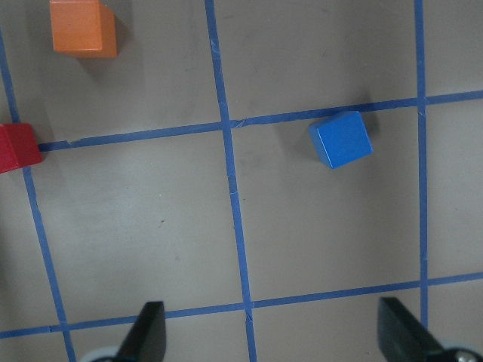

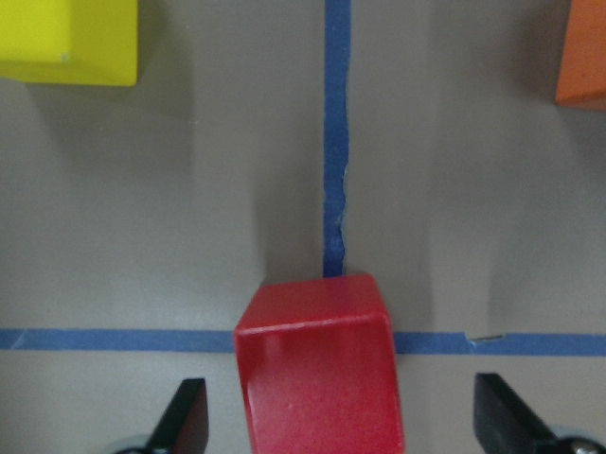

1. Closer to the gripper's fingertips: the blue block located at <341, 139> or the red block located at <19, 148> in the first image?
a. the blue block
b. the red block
a. the blue block
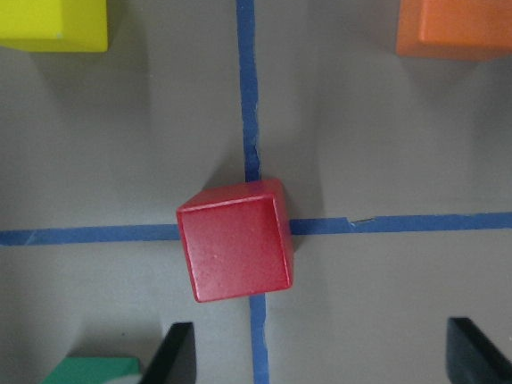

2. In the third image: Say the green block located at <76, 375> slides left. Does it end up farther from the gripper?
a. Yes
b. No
a. Yes
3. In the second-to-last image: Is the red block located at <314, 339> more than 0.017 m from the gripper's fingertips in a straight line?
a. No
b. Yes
b. Yes
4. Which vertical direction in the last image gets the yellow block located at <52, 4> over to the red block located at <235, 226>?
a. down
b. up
a. down
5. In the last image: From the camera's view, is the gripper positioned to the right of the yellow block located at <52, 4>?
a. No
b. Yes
b. Yes
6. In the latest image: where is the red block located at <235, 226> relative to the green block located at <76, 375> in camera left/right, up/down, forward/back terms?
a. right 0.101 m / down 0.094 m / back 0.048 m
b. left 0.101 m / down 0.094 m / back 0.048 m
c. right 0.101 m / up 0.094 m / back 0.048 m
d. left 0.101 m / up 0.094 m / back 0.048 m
c. right 0.101 m / up 0.094 m / back 0.048 m
